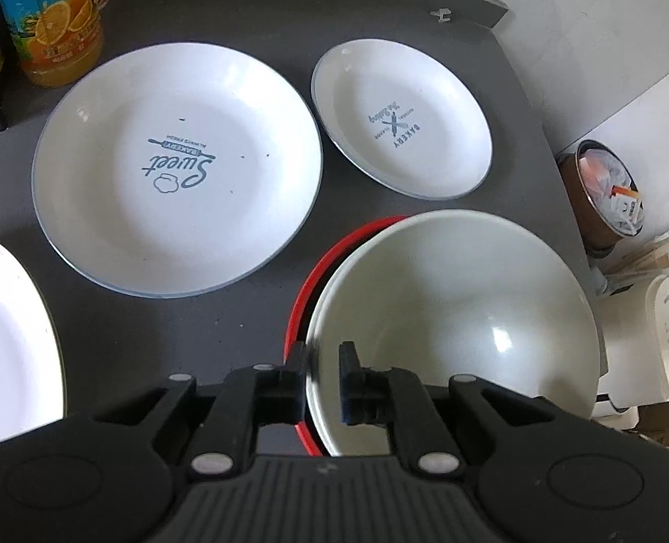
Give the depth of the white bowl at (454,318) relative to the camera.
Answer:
21 centimeters
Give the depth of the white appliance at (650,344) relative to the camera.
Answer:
42 centimeters
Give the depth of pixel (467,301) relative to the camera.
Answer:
20 centimeters
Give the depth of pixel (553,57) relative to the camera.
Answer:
54 centimeters
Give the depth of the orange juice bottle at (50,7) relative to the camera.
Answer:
16 centimeters
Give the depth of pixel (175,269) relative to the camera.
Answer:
23 centimeters
